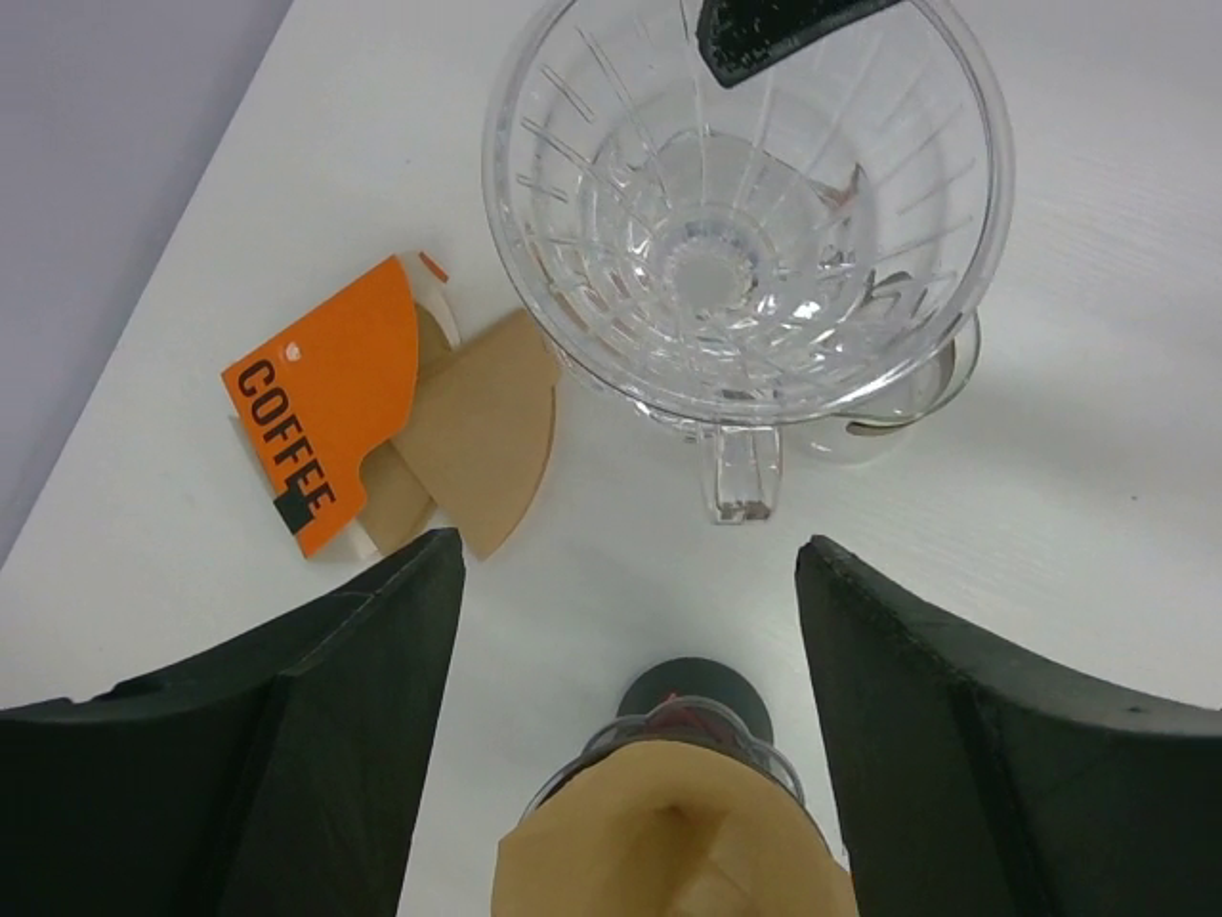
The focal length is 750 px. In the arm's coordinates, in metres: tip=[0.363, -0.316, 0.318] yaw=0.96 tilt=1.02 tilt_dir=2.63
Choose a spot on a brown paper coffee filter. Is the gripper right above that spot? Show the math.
Brown paper coffee filter: at (669, 830)
Spot straight below the gripper: (708, 565)
Gap right in the image ~ -0.007 m
Gap up in the image ~ -0.098 m
Image right, in the arm's axes = (cos(yaw), sin(yaw)) = (cos(0.96), sin(0.96)) = (0.574, 0.819)
Image up, in the arm's axes = (-sin(yaw), cos(yaw)) = (-0.819, 0.574)
Move = gap right * image right + gap up * image up = -0.007 * (0.574, 0.819) + (-0.098) * (-0.819, 0.574) = (0.076, -0.062) m
Goal = tip + move = (0.363, -0.316) + (0.076, -0.062) = (0.439, -0.378) m
Length of the move = sqrt(0.076**2 + (-0.062)**2) = 0.098 m
Lined up (within 0.02 m)? 0.098 >= 0.02, so no
